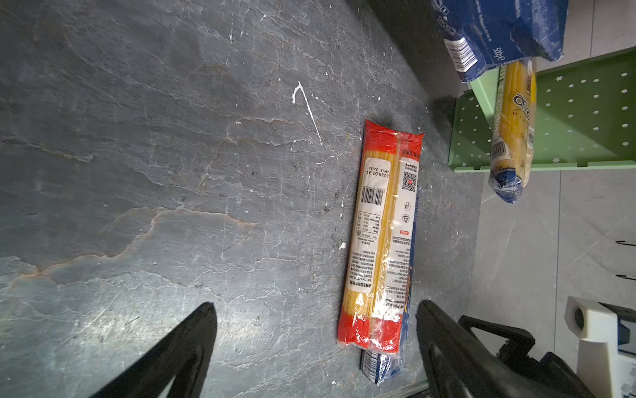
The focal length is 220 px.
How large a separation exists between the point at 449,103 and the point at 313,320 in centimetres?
54.1

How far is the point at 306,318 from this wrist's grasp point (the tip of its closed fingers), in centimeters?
18.7

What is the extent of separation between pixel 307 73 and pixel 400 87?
8.22 inches

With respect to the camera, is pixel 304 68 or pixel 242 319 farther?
pixel 304 68

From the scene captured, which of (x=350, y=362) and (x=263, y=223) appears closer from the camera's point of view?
(x=263, y=223)

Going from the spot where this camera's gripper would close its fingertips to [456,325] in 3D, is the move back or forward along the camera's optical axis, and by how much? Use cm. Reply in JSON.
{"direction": "back", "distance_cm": 1.8}

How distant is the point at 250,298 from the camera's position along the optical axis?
0.213 metres

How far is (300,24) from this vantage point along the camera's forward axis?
245 millimetres

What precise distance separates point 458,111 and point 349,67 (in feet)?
1.310

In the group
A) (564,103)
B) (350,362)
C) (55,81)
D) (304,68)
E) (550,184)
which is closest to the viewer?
(55,81)

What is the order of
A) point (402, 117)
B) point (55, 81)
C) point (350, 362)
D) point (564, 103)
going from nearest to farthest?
point (55, 81) < point (350, 362) < point (402, 117) < point (564, 103)

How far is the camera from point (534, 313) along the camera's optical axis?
24.21 inches

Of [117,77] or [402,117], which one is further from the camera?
[402,117]

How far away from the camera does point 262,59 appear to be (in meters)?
0.216

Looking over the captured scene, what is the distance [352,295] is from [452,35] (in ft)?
0.877

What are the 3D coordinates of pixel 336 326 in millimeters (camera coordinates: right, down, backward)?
(25, 169, -292)

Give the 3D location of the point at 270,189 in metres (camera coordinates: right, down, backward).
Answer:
(-0.048, 0.000, -0.225)

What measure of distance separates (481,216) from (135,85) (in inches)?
37.08

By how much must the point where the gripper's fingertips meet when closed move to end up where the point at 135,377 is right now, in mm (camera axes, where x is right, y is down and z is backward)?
(-47, -4, 36)

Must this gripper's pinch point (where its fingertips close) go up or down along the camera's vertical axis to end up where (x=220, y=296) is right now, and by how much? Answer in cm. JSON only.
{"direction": "down", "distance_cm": 3.6}

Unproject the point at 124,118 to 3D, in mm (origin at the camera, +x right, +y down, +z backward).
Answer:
(-132, -45, -151)

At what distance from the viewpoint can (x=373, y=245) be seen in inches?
11.32

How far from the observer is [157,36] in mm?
162

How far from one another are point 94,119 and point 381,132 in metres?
0.287

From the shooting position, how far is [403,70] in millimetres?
393

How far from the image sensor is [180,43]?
17.1 centimetres

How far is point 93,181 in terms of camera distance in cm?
14.2
